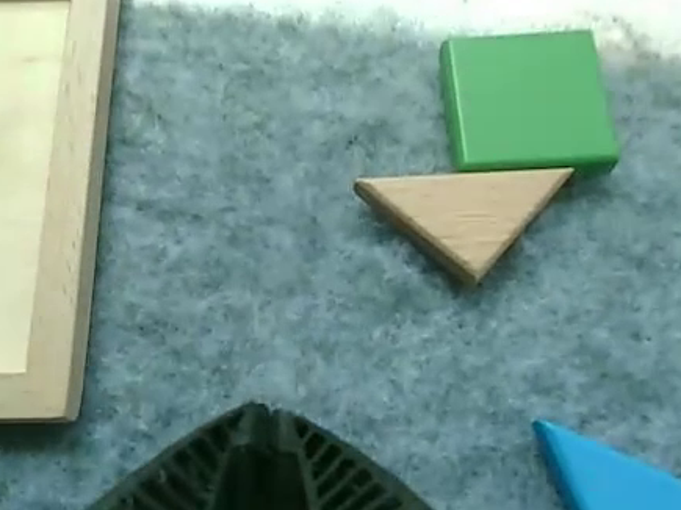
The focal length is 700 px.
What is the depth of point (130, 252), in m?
0.163
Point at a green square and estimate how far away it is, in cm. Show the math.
Position in the image: (526, 107)
Opposite edges: (447, 111), (606, 101)
Apparent size = √((606 − 447)² + (111 − 101)²) = 159 px
Real size ≈ 3.5 cm
Depth = focal length × real size ÷ apparent size = 700 × 3.5 ÷ 159 = 15.4 cm
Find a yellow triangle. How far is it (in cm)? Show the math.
Position in the image: (461, 219)
Opposite edges: (463, 172), (467, 280)
Apparent size = √((467 − 463)² + (280 − 172)²) = 108 px
Real size ≈ 2.4 cm
Depth = focal length × real size ÷ apparent size = 700 × 2.4 ÷ 108 = 15.6 cm
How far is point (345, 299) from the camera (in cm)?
15.8
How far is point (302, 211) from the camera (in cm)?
16.4
